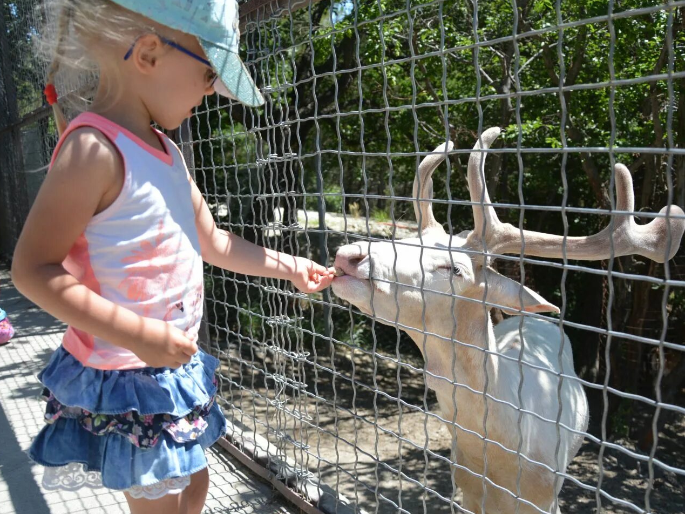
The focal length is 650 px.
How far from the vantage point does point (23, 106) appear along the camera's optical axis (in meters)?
6.97

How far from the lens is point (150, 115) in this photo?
170cm

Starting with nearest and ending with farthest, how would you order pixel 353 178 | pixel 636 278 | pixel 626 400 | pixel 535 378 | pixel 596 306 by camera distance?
pixel 636 278, pixel 535 378, pixel 626 400, pixel 596 306, pixel 353 178

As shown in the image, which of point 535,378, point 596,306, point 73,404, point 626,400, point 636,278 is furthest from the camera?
point 596,306

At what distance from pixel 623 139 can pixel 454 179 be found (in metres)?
2.67

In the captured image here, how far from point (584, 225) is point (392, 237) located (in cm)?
612

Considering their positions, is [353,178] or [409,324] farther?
[353,178]

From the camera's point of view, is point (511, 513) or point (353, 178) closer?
point (511, 513)

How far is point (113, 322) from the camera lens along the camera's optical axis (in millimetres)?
1428

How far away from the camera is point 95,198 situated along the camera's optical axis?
4.84 ft

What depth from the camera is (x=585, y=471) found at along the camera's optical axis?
230 inches

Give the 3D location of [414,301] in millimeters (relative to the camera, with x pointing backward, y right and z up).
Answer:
(-2394, 267, -164)

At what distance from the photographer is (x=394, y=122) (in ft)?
26.3

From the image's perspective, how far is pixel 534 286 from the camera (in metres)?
8.32

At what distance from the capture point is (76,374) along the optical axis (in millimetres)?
1634

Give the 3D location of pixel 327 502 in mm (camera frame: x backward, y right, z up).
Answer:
(-2817, -61, -1055)

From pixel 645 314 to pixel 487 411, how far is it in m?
5.22

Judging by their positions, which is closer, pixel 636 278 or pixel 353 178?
pixel 636 278

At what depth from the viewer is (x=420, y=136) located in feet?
27.0

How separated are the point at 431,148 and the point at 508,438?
6.15 m

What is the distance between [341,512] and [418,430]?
381 cm

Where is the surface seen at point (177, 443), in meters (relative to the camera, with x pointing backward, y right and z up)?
(-1.63, -0.41, -0.46)

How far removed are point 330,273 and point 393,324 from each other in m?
0.30
